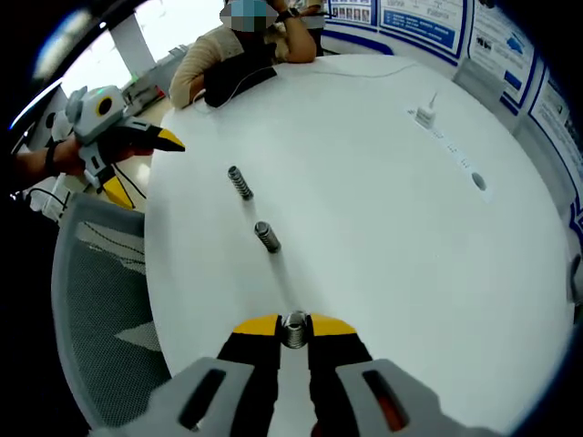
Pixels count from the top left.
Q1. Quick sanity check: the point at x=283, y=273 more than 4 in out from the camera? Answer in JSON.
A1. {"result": true}

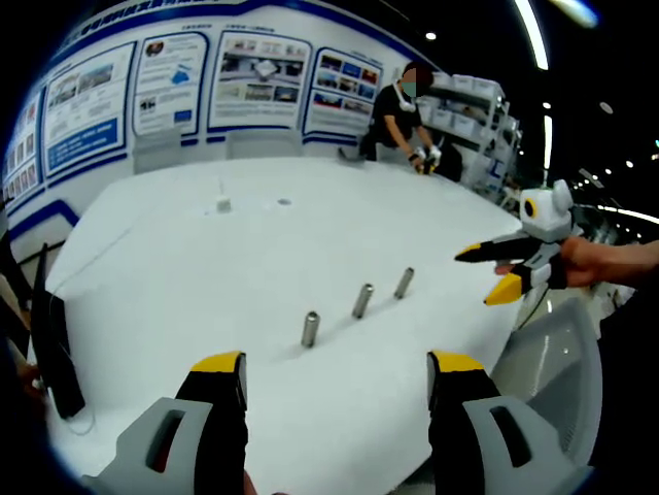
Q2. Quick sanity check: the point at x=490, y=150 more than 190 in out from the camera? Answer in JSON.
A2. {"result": false}

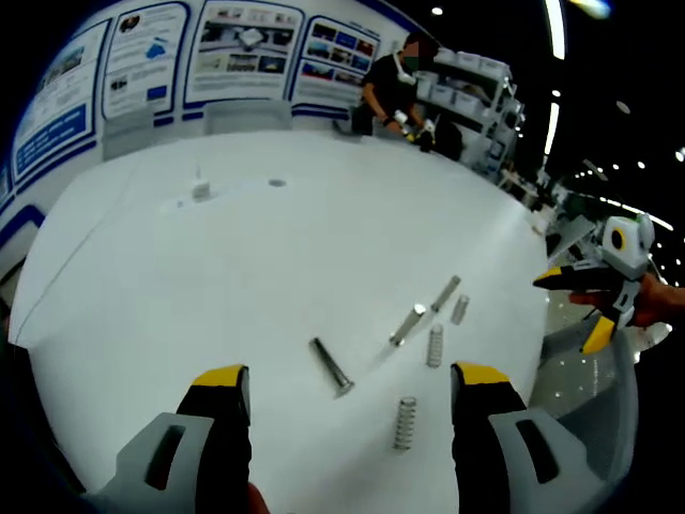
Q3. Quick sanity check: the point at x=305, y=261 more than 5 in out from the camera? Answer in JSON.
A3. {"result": true}

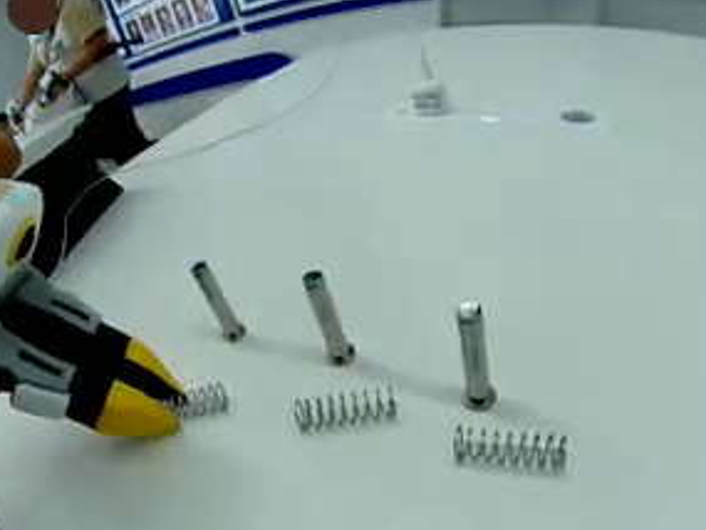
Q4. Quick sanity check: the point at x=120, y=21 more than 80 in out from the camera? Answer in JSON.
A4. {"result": true}

